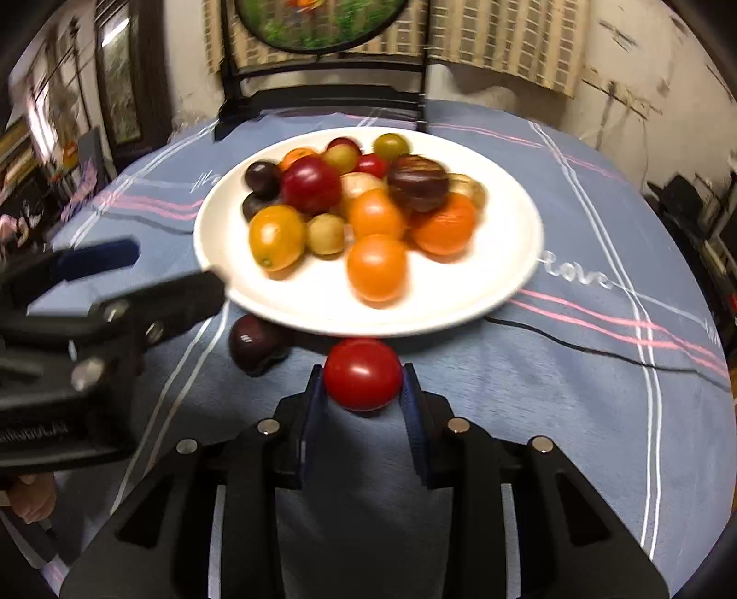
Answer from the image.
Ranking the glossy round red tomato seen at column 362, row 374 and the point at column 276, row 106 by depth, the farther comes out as the point at column 276, row 106.
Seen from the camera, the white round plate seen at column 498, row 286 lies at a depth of 140 millimeters.
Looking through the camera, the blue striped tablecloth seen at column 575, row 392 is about 124 millimeters away.
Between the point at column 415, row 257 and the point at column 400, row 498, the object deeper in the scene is the point at column 415, row 257.
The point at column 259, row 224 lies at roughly 154 millimeters from the camera.
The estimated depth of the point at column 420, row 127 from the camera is 345 millimeters.
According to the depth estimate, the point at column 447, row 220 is 159 millimeters from the camera.
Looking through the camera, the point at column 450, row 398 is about 130 millimeters away.
